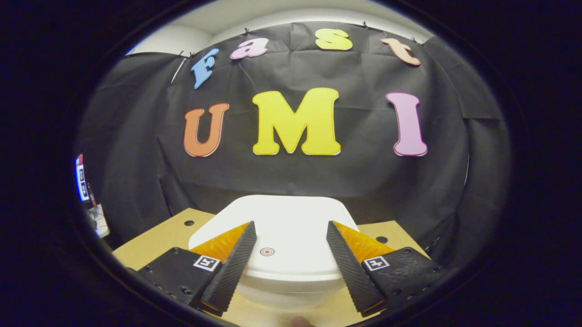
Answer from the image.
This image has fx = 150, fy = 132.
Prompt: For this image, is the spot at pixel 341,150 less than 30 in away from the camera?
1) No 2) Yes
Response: 2) Yes

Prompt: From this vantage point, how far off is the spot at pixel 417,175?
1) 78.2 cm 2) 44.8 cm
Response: 2) 44.8 cm

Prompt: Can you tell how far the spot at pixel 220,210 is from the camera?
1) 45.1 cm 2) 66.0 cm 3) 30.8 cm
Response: 2) 66.0 cm

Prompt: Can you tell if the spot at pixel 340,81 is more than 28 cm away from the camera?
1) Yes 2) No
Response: 1) Yes

